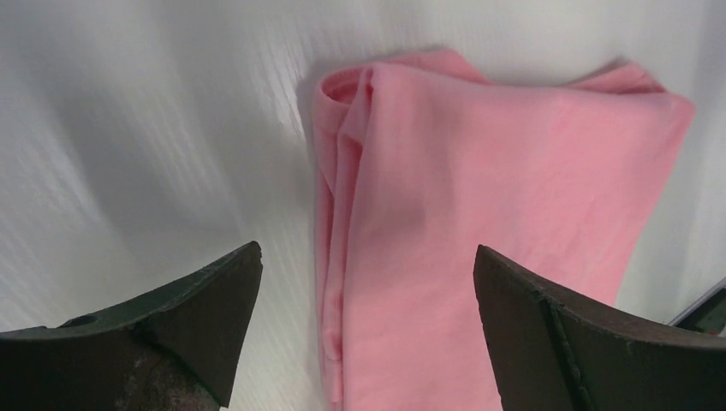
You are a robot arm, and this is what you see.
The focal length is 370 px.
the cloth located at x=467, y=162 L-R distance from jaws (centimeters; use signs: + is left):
-5
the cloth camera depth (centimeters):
18
